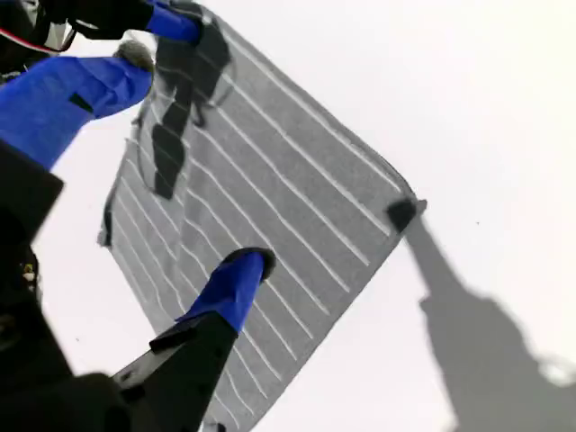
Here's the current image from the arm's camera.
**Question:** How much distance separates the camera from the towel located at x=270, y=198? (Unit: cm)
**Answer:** 32.1 cm

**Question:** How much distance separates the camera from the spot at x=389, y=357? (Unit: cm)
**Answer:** 25.4 cm

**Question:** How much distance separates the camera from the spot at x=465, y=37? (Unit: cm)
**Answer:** 21.5 cm

